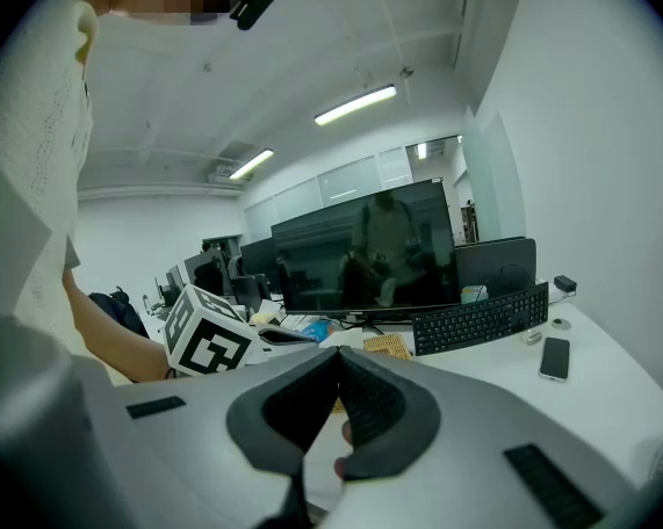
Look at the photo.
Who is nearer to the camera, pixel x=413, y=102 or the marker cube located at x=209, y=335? the marker cube located at x=209, y=335
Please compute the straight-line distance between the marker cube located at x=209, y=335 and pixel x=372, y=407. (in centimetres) 13.7 cm
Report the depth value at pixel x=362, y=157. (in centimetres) 264.3 cm
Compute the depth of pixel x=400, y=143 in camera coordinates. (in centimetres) 233.3 cm
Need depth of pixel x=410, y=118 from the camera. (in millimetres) 2137 mm
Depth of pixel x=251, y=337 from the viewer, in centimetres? 15.3 cm
